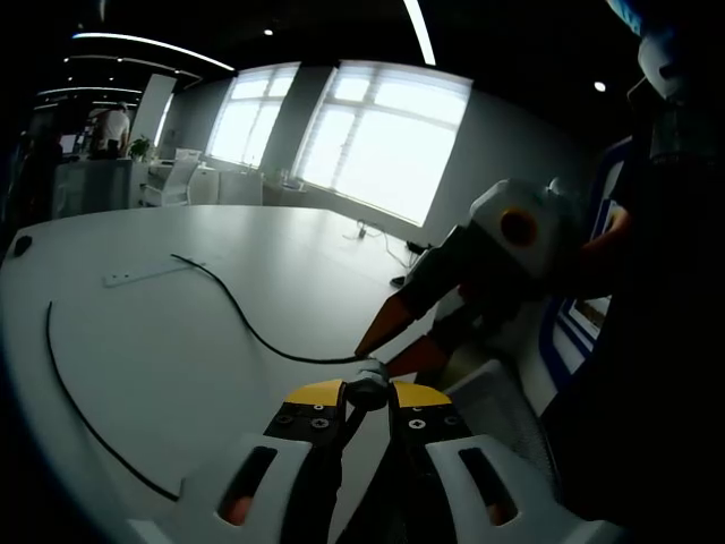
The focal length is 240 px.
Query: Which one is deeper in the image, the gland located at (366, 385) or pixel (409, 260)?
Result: pixel (409, 260)
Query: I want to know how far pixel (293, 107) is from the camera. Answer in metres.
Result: 2.70 m
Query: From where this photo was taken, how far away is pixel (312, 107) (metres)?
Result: 2.61 m
